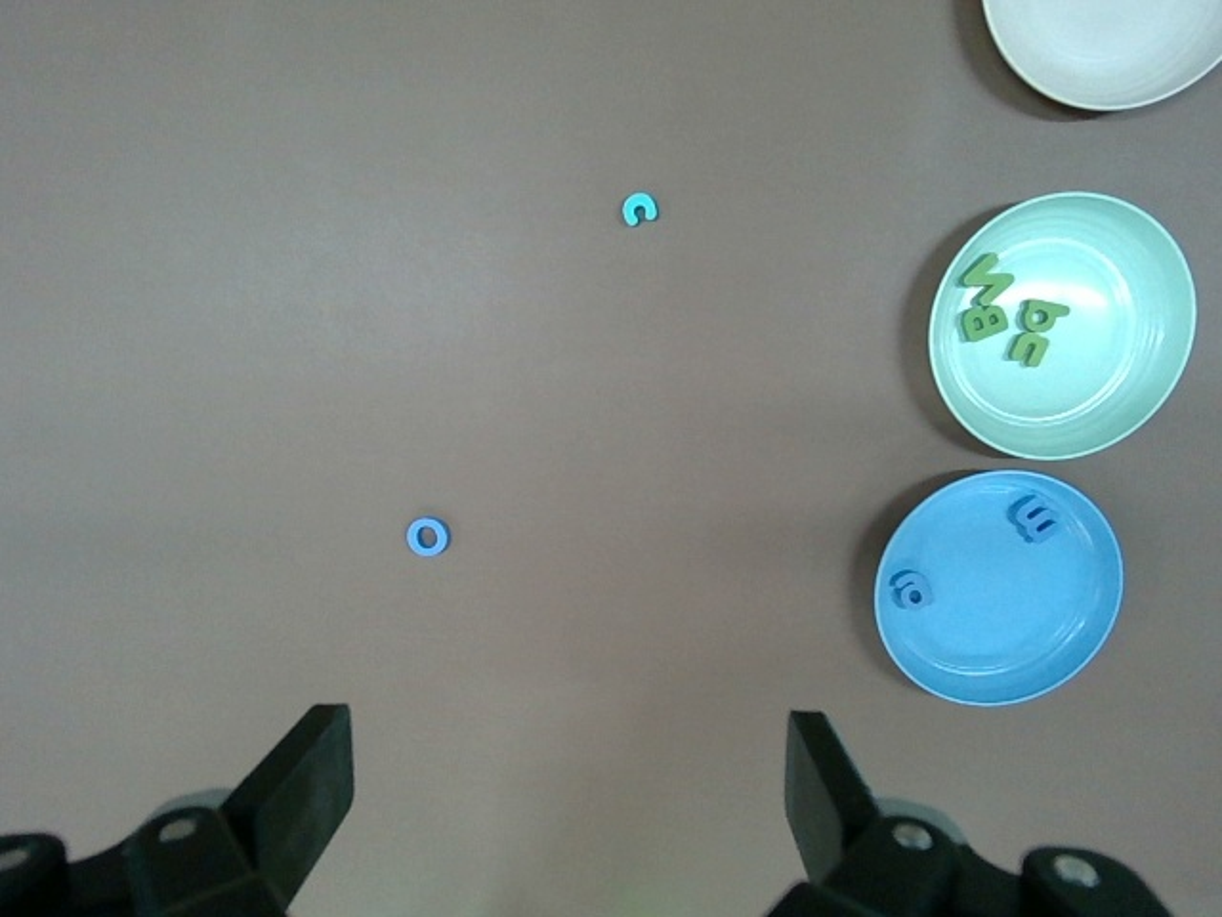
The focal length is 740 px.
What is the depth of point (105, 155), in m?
0.564
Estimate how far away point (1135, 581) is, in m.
0.609
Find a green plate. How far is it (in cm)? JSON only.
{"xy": [1062, 323], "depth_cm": 56.9}
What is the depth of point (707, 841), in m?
0.658
